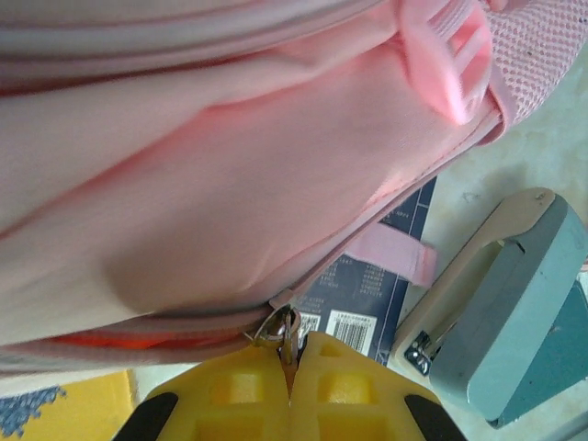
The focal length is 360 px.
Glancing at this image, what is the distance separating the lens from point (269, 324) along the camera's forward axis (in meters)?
0.079

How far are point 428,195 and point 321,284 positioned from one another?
3.61 inches

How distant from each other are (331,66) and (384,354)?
0.658 ft

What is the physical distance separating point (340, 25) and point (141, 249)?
0.068 meters

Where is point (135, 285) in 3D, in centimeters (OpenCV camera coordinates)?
(-3.1, 1.3, 7.4)

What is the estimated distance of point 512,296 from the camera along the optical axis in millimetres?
203

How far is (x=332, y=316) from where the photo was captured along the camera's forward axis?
0.726 feet

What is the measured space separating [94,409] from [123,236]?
0.158m

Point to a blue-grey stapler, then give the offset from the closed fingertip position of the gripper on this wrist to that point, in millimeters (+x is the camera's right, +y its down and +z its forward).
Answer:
[514, 303], offset (125, 10, 105)

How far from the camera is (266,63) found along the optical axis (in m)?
0.082

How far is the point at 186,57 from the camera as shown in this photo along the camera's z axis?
0.077 metres

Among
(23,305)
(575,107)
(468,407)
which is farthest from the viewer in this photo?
(575,107)

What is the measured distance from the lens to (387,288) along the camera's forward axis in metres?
0.231

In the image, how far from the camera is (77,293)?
71 millimetres

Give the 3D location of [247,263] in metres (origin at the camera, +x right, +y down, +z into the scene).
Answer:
(-0.009, 0.009, 0.079)

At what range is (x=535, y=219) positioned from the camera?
227 mm

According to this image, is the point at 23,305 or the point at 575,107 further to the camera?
the point at 575,107

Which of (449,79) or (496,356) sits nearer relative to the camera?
(449,79)

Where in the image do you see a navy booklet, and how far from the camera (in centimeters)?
(367, 308), 22.9 centimeters
